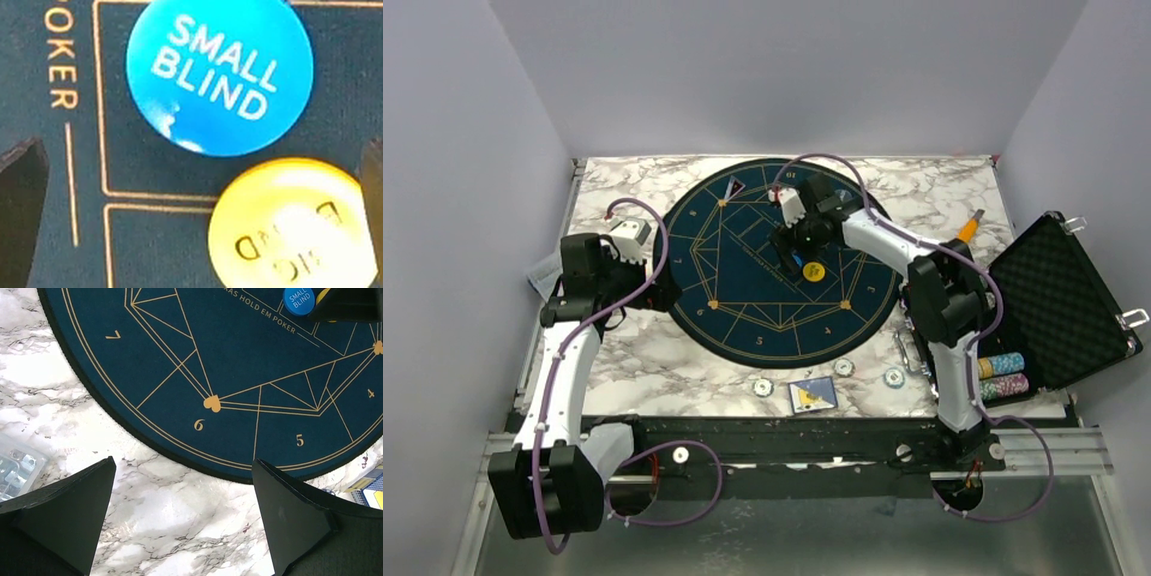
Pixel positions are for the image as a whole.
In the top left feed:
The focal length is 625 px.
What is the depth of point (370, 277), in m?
0.182
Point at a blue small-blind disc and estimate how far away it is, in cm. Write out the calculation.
Location: (221, 66)
Opposite edges: (126, 66), (313, 66)
Size in the image = 313 - 126 = 187 px
Real size ≈ 5.0 cm
Depth = focal length * real size / size in the image = 625 * 5.0 / 187 = 16.7 cm
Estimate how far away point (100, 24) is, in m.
0.173
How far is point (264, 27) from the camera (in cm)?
16.4
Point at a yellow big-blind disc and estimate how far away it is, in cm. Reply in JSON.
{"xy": [293, 237], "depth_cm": 17.9}
